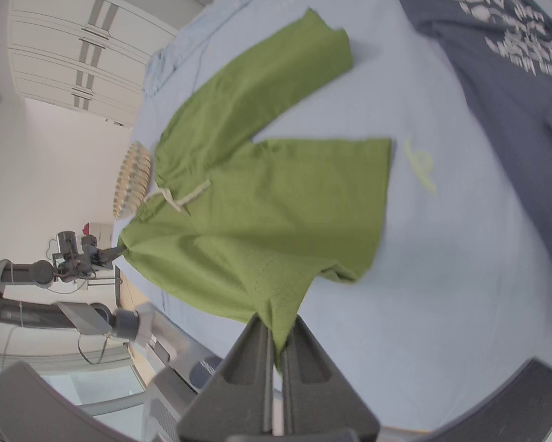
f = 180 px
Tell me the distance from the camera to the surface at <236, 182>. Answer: I'd estimate 23.7 cm.
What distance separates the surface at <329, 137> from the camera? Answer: Looks like 18.3 cm.
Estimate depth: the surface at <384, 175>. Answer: The surface at <384, 175> sits about 14.7 cm away.
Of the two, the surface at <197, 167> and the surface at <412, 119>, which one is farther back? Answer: The surface at <197, 167> is farther.
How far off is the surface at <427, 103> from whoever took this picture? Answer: It's about 12.4 cm away.
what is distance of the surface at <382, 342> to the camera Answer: The surface at <382, 342> sits about 13.0 cm away.
